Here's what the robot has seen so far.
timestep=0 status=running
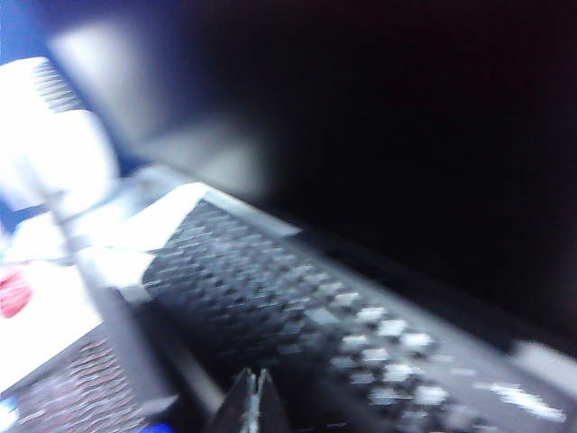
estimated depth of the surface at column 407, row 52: 0.153 metres
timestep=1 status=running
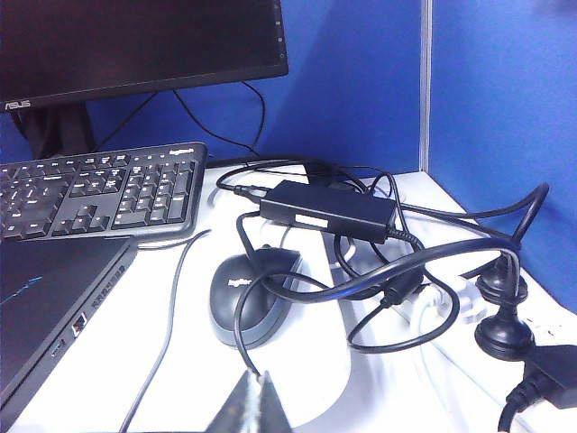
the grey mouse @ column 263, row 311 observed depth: 0.263 metres
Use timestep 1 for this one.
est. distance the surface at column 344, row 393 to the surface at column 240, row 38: 0.362 metres
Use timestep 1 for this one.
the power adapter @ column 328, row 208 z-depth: 0.398 metres
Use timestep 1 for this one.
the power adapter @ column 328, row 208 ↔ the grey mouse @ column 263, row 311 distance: 0.160 metres
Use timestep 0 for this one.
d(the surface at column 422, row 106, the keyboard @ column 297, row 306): 0.244 metres
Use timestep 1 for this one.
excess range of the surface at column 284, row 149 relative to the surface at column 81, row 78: 0.181 metres
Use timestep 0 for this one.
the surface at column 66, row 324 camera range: 0.505 metres
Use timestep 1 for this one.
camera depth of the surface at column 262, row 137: 0.626 metres
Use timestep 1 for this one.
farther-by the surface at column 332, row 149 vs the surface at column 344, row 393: 0.363 metres
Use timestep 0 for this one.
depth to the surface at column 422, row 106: 0.164 metres
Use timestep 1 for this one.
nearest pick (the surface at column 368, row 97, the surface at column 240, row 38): the surface at column 240, row 38
